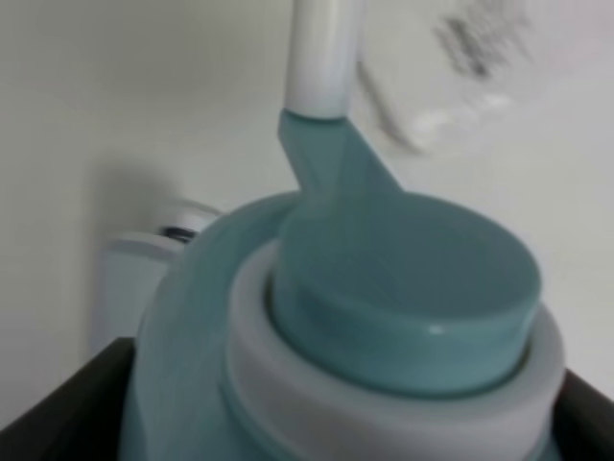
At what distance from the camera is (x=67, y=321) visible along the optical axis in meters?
0.33

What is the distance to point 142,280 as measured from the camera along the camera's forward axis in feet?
0.80

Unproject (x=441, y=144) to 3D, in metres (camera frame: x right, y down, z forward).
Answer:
(0.068, -0.044, 0.300)

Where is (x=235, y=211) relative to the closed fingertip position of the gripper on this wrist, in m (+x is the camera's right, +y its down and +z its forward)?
(-0.041, -0.040, 0.186)

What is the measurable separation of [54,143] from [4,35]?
0.204 ft

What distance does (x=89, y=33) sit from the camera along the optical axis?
1.017ft

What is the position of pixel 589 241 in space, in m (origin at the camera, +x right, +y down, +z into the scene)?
(0.145, 0.005, 0.306)

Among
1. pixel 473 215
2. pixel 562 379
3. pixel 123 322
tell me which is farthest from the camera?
pixel 473 215

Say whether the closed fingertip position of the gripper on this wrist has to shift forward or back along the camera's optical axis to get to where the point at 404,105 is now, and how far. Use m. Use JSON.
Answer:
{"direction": "forward", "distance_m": 0.162}

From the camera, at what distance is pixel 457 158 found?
0.31m

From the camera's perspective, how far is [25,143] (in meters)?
0.32

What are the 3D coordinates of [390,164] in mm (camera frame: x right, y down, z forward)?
(43, -35, 308)

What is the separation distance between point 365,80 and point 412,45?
1.18 inches

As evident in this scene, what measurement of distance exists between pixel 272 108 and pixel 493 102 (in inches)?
4.37

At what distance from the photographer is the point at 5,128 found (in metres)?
0.32

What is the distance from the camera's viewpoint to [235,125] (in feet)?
1.02

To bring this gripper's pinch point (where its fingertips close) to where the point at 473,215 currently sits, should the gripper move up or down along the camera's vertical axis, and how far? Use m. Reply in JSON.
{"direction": "up", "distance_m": 0.038}

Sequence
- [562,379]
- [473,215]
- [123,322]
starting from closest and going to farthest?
1. [562,379]
2. [123,322]
3. [473,215]

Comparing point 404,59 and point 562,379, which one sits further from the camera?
point 404,59

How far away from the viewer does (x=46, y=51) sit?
31.2 cm

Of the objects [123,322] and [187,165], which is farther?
[187,165]

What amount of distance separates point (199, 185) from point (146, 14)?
0.302 feet

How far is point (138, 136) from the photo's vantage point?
1.031 feet

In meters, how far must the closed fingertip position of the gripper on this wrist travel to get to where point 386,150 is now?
0.20

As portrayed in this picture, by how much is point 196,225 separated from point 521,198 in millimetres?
172
